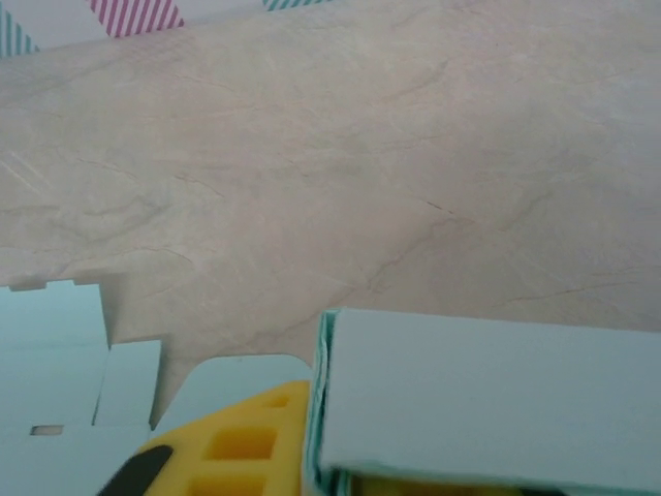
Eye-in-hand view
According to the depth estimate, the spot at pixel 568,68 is 0.29 meters from the camera.
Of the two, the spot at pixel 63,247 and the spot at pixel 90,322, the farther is the spot at pixel 63,247.
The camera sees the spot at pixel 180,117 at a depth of 0.35 meters.
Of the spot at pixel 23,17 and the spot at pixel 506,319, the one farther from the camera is the spot at pixel 23,17.
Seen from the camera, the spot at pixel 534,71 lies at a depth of 0.30 meters.
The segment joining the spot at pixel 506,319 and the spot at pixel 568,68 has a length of 0.20 meters.
